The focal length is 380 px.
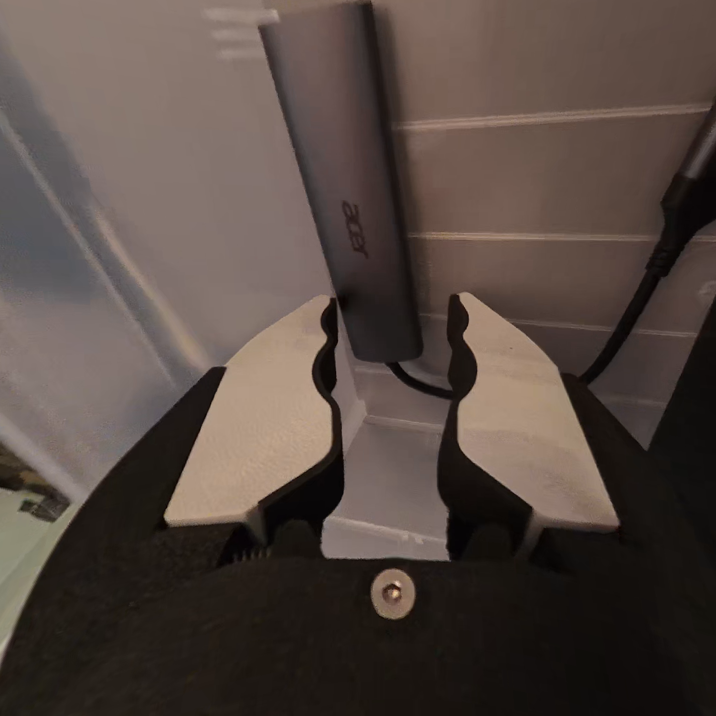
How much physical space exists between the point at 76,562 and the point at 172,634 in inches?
0.87

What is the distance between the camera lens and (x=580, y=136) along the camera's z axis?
0.311 ft

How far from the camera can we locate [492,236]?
122 mm

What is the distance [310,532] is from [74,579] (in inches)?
1.27

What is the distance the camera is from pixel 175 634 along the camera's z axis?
0.168ft

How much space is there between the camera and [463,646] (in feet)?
0.155

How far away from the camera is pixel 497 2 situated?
8.3 cm

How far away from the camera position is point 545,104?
93 millimetres

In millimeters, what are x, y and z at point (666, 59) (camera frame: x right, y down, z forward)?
(74, -72, 78)

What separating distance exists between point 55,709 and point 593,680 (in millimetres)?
58

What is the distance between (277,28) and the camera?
0.295 feet

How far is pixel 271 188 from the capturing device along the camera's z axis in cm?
13.9

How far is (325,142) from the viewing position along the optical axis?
0.105 metres

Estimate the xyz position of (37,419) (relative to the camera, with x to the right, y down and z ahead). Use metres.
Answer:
(-0.256, 0.046, 0.349)

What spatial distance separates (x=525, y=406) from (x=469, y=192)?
7.2 centimetres

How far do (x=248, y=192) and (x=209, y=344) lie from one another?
9.5 centimetres

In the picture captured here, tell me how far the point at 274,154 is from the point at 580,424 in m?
0.124

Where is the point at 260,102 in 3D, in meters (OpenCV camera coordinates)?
(-0.030, -0.082, 0.119)
